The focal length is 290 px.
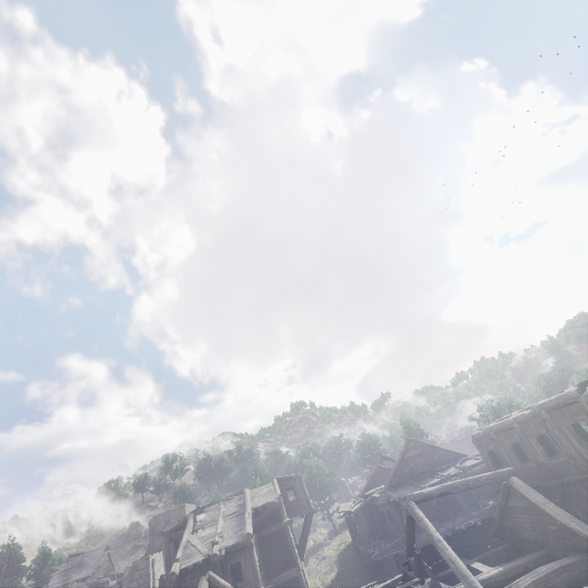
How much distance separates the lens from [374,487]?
36.9 meters

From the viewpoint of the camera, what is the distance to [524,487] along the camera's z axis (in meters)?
12.7

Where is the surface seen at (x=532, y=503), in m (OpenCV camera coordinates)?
(10.00, 8.76, 12.33)

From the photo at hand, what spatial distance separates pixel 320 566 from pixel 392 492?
45.1 feet

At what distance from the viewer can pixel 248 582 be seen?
59.6 ft

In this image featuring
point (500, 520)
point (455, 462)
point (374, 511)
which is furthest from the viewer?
point (374, 511)

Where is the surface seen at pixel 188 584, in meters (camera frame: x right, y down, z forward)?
(-6.47, 17.88, 18.08)

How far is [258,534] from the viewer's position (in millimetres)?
21484

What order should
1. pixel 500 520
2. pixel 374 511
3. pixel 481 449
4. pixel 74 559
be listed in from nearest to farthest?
pixel 500 520
pixel 481 449
pixel 374 511
pixel 74 559

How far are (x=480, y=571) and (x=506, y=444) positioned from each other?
6546 mm

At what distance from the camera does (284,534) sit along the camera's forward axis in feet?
76.4

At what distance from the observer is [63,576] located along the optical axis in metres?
35.1

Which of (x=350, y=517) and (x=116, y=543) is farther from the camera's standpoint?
(x=116, y=543)

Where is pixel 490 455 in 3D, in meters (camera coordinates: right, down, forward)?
(11.97, 9.84, 17.94)

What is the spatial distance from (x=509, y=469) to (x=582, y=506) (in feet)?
10.1

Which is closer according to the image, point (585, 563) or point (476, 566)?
point (585, 563)

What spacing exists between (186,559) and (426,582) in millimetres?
15121

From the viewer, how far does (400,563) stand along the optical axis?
24.6m

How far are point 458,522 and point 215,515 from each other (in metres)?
18.1

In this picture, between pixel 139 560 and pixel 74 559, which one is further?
pixel 74 559

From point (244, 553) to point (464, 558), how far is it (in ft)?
42.7

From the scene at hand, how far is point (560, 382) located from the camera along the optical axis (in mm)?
39031

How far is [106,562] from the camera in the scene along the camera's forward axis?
38.3m
